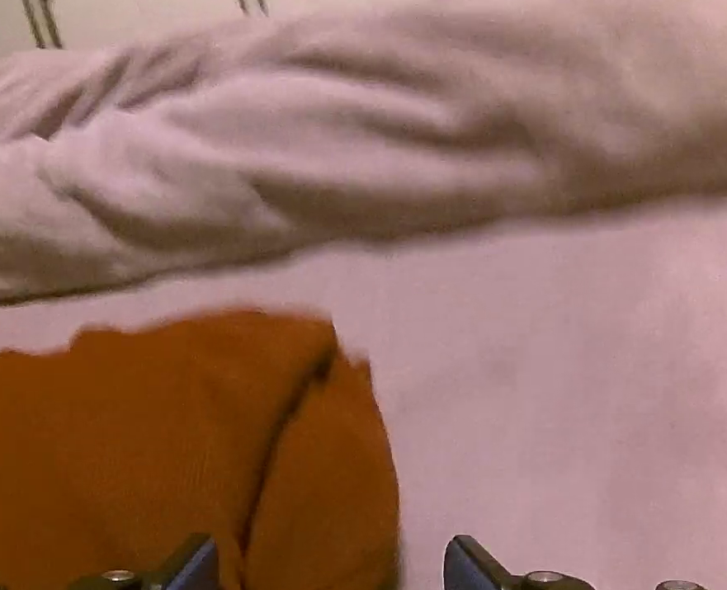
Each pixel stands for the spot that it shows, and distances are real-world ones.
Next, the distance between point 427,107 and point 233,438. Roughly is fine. 310 mm
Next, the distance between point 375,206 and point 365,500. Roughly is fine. 271 mm
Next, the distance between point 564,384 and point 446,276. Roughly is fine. 126 mm
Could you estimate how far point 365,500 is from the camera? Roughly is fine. 204 mm
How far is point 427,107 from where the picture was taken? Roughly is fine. 441 mm
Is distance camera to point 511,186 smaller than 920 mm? yes
